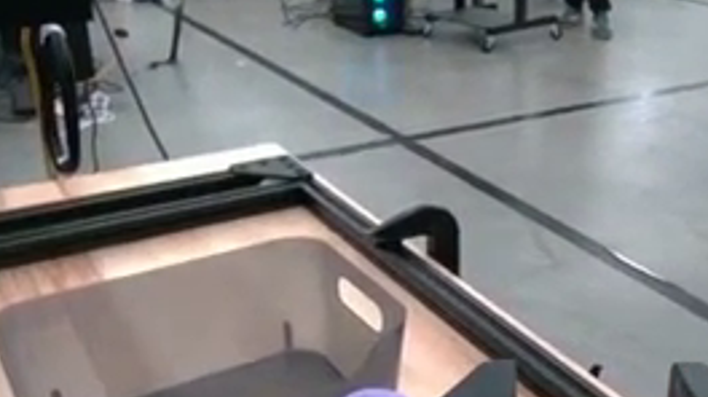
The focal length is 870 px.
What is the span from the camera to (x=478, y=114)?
3.92 metres

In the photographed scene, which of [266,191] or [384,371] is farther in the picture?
[266,191]

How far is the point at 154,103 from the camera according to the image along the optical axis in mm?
4154

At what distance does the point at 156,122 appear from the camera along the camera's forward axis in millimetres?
3911

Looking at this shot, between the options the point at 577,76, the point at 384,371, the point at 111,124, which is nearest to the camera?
the point at 384,371

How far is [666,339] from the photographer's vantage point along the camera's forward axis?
2.18 meters

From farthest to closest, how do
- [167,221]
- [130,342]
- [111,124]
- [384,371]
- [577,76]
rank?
1. [577,76]
2. [111,124]
3. [167,221]
4. [130,342]
5. [384,371]

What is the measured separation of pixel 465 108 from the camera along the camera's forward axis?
4.00 meters

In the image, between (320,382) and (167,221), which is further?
(167,221)

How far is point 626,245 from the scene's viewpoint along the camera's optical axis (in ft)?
8.83

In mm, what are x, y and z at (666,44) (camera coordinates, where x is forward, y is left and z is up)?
(5148, -1909, 949)

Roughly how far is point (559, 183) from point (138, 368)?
9.095ft

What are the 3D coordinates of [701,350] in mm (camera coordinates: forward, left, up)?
(2117, -892, -389)

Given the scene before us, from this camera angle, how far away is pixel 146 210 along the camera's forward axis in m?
0.80

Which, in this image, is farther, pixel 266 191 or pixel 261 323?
pixel 266 191

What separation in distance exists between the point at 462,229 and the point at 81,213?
2107 mm

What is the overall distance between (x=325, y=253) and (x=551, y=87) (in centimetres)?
392.3

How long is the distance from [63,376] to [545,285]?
81.23 inches

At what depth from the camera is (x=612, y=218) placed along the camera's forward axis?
113.79 inches

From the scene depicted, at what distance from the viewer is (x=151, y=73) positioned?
4634 millimetres

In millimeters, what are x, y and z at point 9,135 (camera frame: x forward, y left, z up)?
(3610, 1278, 231)

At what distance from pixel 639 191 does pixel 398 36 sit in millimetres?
2486

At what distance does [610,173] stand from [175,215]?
106.72 inches
